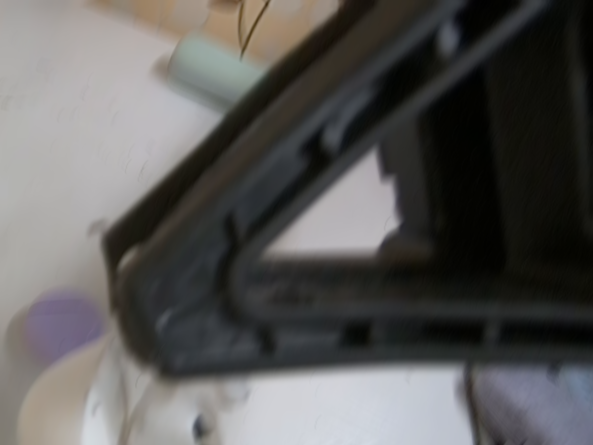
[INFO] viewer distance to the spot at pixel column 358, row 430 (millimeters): 311
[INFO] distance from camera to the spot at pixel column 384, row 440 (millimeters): 316
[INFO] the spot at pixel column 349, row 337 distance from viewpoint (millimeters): 63
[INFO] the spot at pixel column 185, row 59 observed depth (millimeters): 553
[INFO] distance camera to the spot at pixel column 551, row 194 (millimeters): 76
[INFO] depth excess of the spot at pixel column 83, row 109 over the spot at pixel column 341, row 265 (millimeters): 374
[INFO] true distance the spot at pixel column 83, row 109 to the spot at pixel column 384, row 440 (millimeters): 415
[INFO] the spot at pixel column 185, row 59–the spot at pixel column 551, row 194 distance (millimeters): 542
